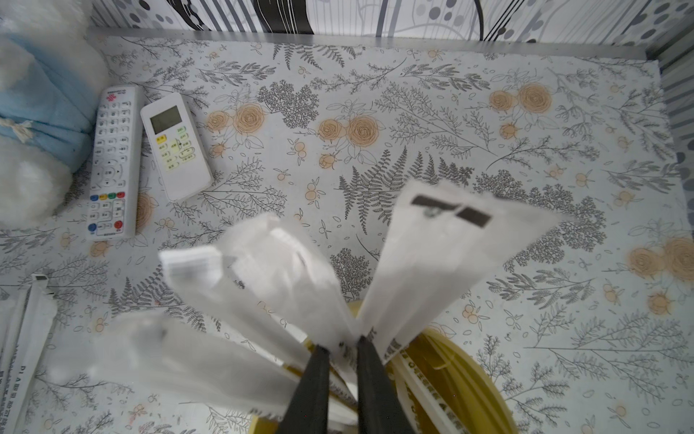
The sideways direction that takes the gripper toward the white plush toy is left.
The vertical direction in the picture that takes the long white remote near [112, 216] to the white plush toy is up.
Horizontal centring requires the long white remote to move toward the right.
